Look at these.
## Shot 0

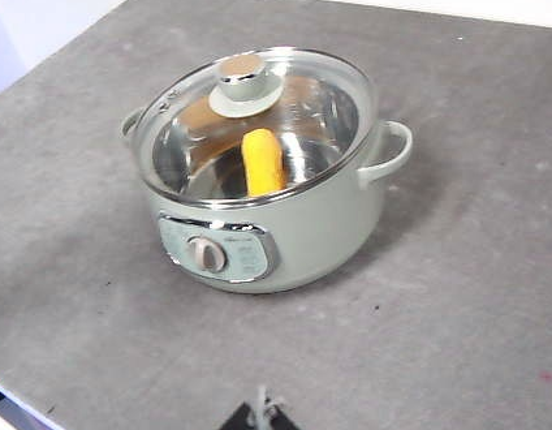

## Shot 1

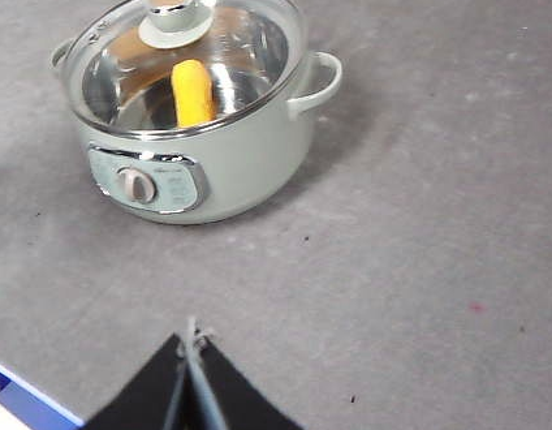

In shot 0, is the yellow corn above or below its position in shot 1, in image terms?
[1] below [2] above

1

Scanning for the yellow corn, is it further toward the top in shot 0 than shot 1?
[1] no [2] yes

1

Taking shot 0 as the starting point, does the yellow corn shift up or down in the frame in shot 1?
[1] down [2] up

2

